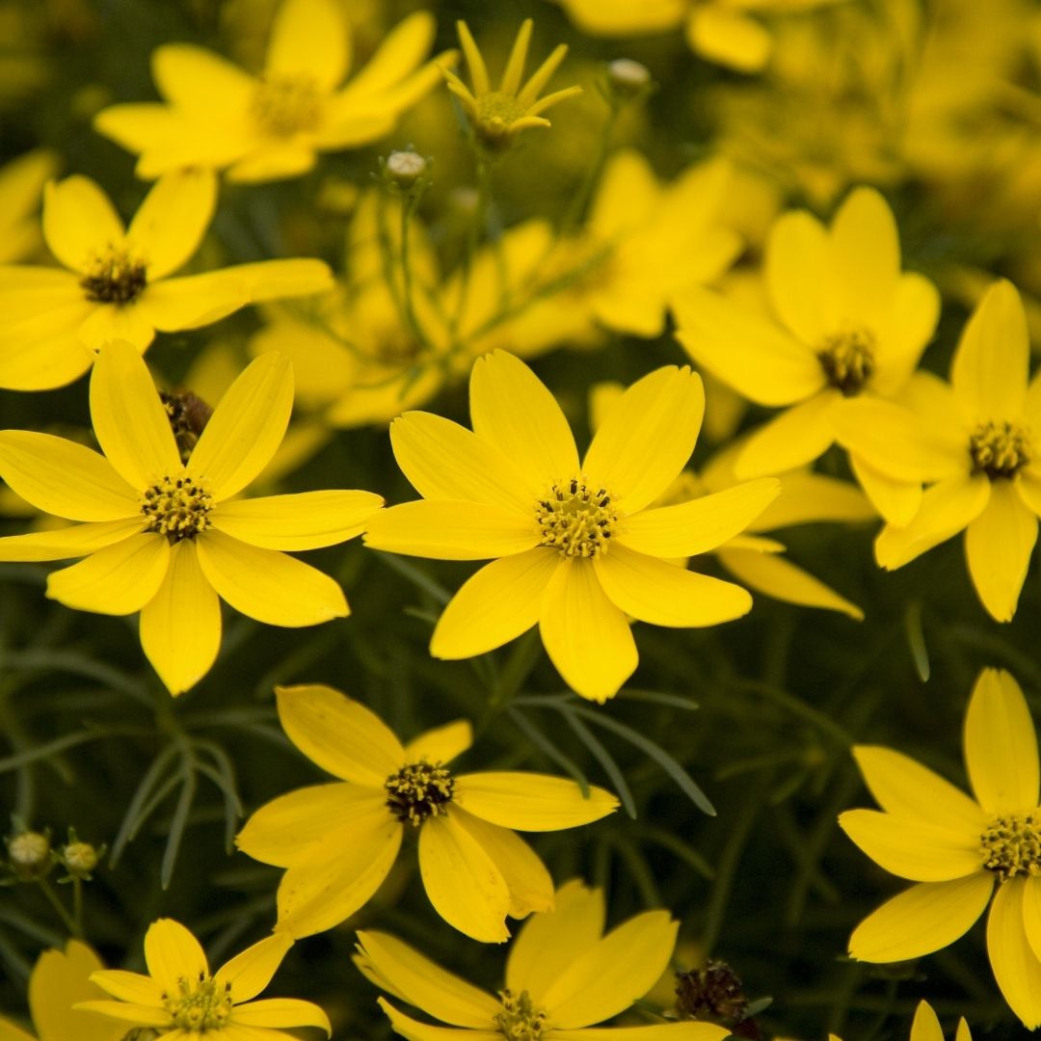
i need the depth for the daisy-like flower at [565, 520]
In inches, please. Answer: 9.6 inches.
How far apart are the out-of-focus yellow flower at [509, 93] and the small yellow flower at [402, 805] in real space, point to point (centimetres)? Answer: 8.9 centimetres.
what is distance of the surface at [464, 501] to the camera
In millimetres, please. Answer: 236 millimetres.
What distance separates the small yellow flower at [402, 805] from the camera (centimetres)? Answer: 23.9 centimetres.
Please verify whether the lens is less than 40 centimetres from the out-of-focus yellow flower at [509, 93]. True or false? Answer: True.
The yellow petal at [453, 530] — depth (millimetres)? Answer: 234 millimetres.
